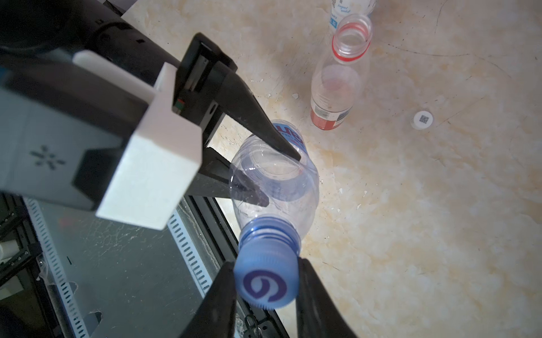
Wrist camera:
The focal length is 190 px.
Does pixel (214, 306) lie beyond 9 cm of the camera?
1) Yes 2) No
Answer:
2
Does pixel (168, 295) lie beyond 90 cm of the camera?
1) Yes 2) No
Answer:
2
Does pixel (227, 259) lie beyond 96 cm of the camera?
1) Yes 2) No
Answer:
2
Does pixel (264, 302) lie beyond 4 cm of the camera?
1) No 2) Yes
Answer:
2
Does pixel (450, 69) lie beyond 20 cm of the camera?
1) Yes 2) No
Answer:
1
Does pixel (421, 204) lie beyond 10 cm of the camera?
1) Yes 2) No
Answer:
1
